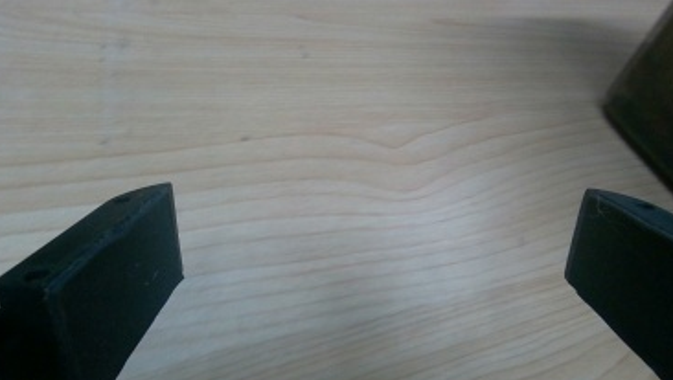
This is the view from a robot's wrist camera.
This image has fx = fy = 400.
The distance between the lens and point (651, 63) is 0.20 m.
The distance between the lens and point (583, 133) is 0.22 m.
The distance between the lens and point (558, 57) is 0.26 m.
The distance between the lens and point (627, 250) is 0.08 m.
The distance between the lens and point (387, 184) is 0.17 m.
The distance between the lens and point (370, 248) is 0.15 m.
